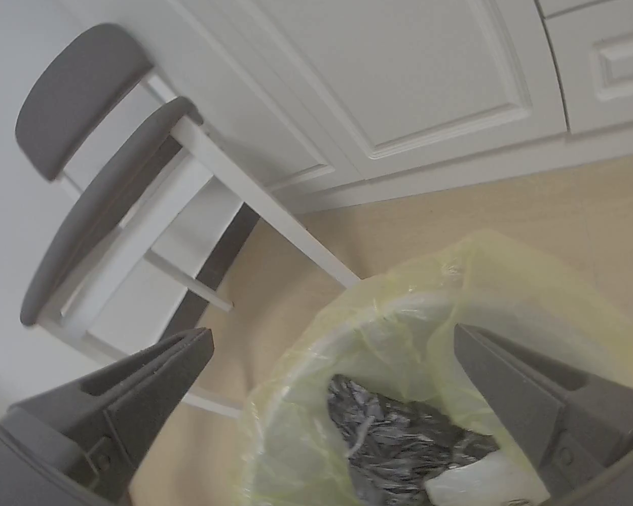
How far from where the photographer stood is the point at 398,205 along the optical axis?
574 mm

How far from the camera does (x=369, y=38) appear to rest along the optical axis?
0.28 m

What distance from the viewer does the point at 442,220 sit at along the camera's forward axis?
471 mm

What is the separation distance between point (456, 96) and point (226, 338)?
77.6 cm

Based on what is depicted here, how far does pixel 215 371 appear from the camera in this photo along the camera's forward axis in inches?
26.37

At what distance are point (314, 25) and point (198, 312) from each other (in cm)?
91.0

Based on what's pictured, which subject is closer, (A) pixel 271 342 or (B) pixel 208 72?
(B) pixel 208 72

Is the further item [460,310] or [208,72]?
[208,72]

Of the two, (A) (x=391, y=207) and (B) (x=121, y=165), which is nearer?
(B) (x=121, y=165)

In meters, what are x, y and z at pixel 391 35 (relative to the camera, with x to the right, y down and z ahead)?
(0.101, -0.287, 0.267)

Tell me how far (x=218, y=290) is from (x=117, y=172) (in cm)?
74.8

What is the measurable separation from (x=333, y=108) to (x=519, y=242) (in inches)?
15.20

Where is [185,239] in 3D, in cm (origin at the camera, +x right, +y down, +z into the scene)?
(-44.8, -3.5, 85.4)

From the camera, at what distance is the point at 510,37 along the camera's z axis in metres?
0.20

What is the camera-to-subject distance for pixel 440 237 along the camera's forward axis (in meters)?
0.46

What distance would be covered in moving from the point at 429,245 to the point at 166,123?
0.45m

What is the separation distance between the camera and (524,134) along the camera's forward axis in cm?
30.9

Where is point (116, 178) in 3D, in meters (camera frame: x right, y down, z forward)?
(-0.204, -0.066, 0.220)

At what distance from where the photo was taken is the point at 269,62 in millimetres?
375

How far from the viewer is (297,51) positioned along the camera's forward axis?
1.117 ft

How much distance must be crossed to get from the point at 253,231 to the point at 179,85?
1.955ft

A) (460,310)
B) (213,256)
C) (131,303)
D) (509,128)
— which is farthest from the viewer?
(213,256)

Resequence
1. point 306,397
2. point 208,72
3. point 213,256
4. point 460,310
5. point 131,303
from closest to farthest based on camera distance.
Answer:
point 460,310, point 306,397, point 208,72, point 131,303, point 213,256
